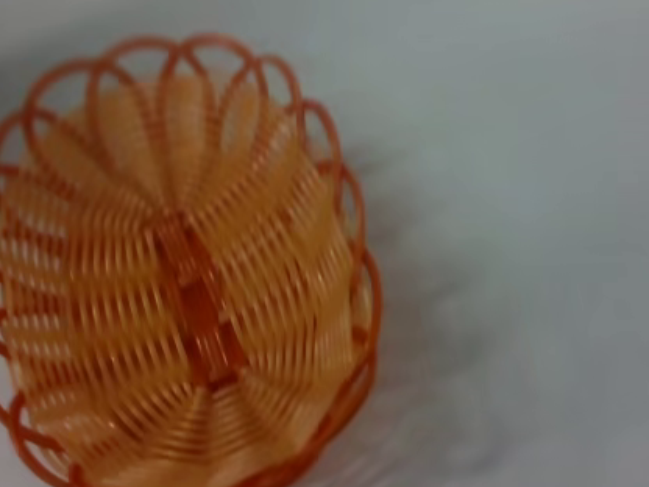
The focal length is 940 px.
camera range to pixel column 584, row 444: 267 millimetres.
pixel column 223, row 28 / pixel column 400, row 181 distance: 115 millimetres.
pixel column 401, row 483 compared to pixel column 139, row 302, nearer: Pixel column 401, row 483.
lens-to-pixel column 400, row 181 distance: 332 millimetres.
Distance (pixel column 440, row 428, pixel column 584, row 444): 40 millimetres.
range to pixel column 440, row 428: 277 millimetres.
